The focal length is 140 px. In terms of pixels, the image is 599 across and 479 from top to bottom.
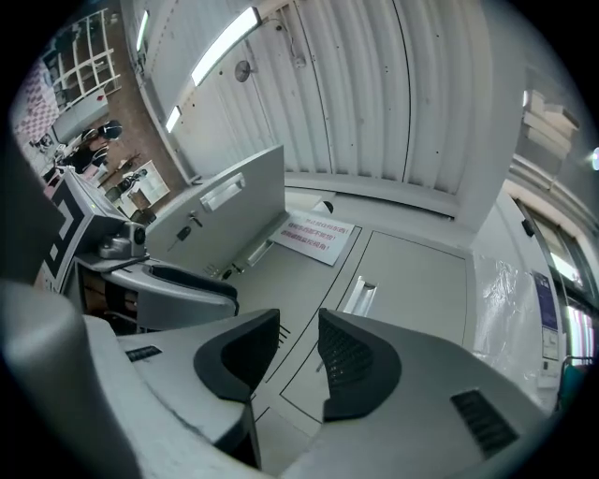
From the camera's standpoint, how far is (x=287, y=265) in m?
0.345

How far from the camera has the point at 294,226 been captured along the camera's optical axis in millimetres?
435

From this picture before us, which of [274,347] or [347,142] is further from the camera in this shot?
[347,142]

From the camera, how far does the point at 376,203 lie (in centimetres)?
113.8

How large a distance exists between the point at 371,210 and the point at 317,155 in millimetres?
814

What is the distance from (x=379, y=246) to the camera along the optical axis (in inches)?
12.68

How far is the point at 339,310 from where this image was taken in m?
0.245

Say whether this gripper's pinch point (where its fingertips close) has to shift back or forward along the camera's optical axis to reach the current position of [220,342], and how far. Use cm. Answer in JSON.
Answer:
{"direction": "back", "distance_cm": 5.4}

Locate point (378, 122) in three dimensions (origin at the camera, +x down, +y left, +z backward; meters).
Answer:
(-0.927, -0.626, -0.846)

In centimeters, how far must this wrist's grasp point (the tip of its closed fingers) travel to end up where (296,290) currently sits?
19.6

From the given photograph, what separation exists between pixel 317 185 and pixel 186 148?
3893 mm

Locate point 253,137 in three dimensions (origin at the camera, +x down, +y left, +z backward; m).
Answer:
(-1.371, 0.627, -1.616)

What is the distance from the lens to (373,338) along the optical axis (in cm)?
5.9

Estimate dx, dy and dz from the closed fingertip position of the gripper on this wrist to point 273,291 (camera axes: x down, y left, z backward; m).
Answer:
(0.065, 0.051, -0.196)

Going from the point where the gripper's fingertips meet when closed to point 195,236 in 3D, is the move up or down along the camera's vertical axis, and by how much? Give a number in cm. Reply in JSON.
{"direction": "up", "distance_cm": 5.8}

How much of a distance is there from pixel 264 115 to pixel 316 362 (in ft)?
6.602

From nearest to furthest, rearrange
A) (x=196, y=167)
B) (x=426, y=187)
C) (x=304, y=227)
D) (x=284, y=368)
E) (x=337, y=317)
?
1. (x=337, y=317)
2. (x=284, y=368)
3. (x=304, y=227)
4. (x=426, y=187)
5. (x=196, y=167)

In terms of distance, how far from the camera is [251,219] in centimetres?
37.8

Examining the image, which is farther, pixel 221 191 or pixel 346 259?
pixel 346 259

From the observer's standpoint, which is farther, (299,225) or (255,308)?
(299,225)

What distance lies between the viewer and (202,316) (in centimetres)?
8.7

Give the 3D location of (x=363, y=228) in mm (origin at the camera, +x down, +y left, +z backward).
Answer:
(-28, -179, -375)

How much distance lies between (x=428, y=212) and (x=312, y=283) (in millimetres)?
1247

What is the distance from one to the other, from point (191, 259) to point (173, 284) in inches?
9.28

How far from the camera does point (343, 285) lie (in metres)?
0.278

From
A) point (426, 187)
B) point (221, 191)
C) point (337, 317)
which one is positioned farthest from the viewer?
point (426, 187)

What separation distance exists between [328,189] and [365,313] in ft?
4.376
